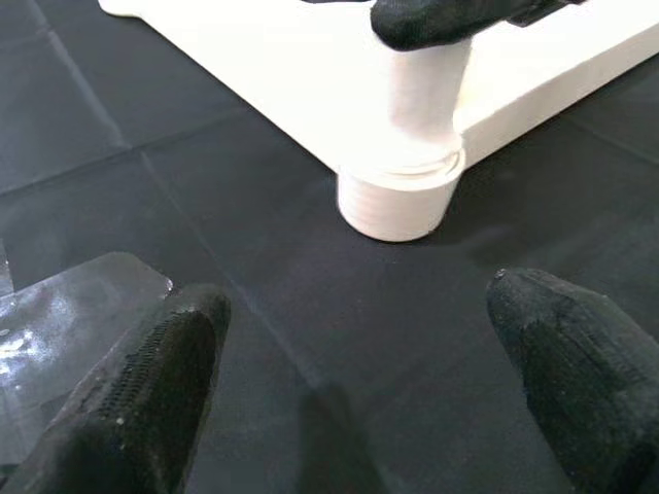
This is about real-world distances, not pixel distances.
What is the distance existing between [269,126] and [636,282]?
0.22m

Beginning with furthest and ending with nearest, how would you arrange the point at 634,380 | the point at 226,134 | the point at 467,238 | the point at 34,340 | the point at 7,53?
the point at 7,53 → the point at 226,134 → the point at 467,238 → the point at 34,340 → the point at 634,380

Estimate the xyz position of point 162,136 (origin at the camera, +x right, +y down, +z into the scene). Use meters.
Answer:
(-0.109, -0.071, 0.267)

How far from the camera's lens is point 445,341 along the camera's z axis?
0.17 metres

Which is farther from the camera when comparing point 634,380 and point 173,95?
point 173,95

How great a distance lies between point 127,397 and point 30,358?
0.434 ft

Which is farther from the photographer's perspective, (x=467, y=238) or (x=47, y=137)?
(x=47, y=137)

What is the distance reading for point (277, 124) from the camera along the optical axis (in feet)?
0.87

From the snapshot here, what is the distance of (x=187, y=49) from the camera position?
0.33 m

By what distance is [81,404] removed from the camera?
6.1 cm

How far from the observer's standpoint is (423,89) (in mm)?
149

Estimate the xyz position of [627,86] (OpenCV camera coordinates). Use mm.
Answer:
(220, -120, 311)

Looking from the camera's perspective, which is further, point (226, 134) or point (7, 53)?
point (7, 53)

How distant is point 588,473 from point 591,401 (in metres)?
0.01

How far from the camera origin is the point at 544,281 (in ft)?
0.28

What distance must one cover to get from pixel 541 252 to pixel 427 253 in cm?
5.6

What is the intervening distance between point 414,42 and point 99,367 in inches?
4.36

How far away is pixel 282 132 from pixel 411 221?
0.391 feet

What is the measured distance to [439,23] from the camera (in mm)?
115

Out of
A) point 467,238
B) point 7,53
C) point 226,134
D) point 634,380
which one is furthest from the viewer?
point 7,53

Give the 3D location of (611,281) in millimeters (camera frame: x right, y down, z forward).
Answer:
(129, 16, 194)

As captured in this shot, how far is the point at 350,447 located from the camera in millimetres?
143

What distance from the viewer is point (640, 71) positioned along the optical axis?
32.8 cm
